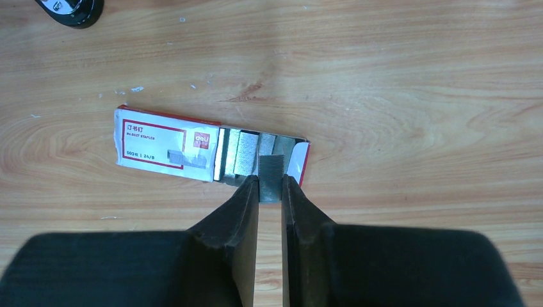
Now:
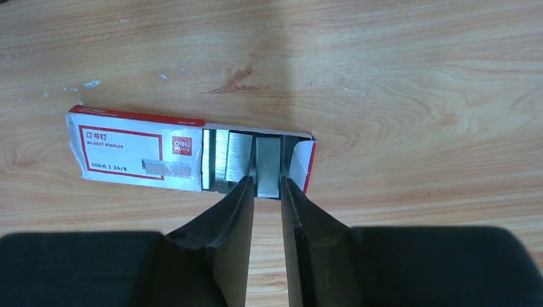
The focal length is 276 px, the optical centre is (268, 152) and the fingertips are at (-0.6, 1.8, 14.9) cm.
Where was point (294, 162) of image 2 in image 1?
[292, 161]
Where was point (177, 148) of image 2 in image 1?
[197, 142]
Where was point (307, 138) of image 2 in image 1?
[302, 140]
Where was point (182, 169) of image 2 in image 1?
[199, 160]
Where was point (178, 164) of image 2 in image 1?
[197, 156]
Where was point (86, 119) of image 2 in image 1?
[130, 114]
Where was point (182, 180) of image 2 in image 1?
[198, 170]
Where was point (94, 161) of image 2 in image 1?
[129, 149]
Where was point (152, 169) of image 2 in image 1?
[175, 159]
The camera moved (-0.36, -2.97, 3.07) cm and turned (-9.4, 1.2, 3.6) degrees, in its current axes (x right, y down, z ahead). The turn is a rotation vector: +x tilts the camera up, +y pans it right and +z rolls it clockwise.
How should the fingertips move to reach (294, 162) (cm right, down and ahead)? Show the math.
Match in image 1: (292, 161)
Lens distortion: small
Corrected for the turn = (292, 161) rotated by (9.4, -1.2, -3.6) degrees = (285, 114)
Shift in y = 114 - 162 = -48 px
Pixels from centre = 114 - 152 = -38 px
Depth = (focal length * move down - pixels from centre * move ahead) / shift = (276 * (-2.97) - (-38) * 3.07) / (-48) = (-819.72 - (-116.66)) / (-48) = -703.06 / (-48) = 14.6 cm
Right of the camera = (x - centre x) * depth / focal length = (294 - 268) * 14.6 / 276 = 1.4 cm
Down from the camera = (y - centre y) * depth / focal length = (162 - 152) * 14.6 / 276 = 0.5 cm
From the fingertips = (right, down, depth) - fingertips = (1.4, 0.5, 14.6) - (-0.6, 1.8, 14.9) = (2.0, -1.3, -0.3) cm
Between the fingers? maybe
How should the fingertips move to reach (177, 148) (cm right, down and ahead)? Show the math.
Match in image 1: (197, 142)
Lens distortion: small
Corrected for the turn = (197, 142) rotated by (9.4, -1.2, -3.6) degrees = (187, 101)
Shift in y = 101 - 148 = -47 px
Pixels from centre = 101 - 152 = -51 px
Depth = (focal length * move down - pixels from centre * move ahead) / shift = (276 * (-2.97) - (-51) * 3.07) / (-47) = (-819.72 - (-156.57)) / (-47) = -663.15 / (-47) = 14.1 cm
Right of the camera = (x - centre x) * depth / focal length = (177 - 268) * 14.1 / 276 = -4.6 cm
Down from the camera = (y - centre y) * depth / focal length = (148 - 152) * 14.1 / 276 = -0.2 cm
From the fingertips = (right, down, depth) - fingertips = (-4.6, -0.2, 14.1) - (-0.6, 1.8, 14.9) = (-4.0, -2.0, -0.8) cm
Between the fingers? no
